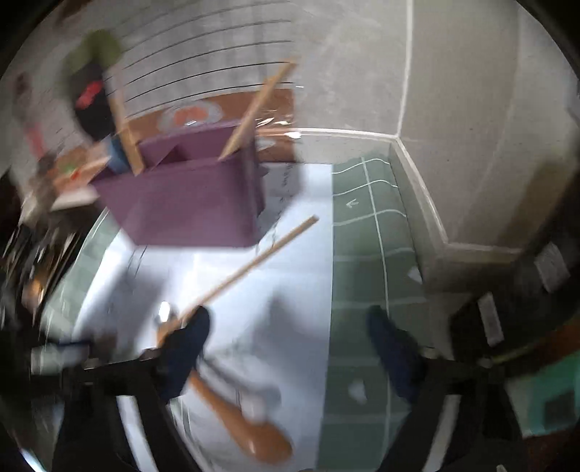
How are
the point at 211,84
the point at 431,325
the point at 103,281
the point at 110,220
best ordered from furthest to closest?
the point at 110,220, the point at 211,84, the point at 103,281, the point at 431,325

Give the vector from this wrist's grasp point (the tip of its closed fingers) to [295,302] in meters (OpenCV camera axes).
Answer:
(0.004, 0.012, 0.058)

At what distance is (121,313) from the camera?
0.607 ft

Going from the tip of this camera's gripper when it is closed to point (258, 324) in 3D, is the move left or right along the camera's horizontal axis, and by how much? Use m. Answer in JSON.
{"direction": "left", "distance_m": 0.027}

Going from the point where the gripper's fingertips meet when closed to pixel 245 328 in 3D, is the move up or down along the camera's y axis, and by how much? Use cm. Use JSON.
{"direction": "down", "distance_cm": 3.2}

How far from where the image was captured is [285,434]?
0.120 m

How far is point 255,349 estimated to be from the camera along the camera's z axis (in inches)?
6.49

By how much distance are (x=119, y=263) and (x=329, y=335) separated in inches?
10.32

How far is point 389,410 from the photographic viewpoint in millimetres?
118

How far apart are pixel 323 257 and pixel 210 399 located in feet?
0.535

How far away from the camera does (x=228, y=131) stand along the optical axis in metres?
0.198

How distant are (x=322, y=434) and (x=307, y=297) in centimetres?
11.6

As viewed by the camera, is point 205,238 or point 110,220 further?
point 110,220

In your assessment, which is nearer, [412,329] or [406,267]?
[412,329]

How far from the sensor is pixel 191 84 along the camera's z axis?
0.237 m

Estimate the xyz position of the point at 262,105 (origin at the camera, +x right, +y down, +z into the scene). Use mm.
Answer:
(-14, -75, 101)

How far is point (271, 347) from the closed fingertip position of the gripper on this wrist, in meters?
0.059

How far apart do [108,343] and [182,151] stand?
227 millimetres

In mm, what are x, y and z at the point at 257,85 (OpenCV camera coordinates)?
(-42, -214, 240)

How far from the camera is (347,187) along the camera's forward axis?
266mm

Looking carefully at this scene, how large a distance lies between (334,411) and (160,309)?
181mm

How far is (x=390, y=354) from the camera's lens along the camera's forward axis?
77 millimetres

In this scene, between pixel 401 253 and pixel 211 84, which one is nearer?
pixel 401 253

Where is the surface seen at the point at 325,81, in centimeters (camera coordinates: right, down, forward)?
(4.6, -21.1, 22.5)

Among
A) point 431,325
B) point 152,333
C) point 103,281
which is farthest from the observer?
point 103,281

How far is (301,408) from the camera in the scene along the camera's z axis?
0.133 meters

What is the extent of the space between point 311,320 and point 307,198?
152 mm
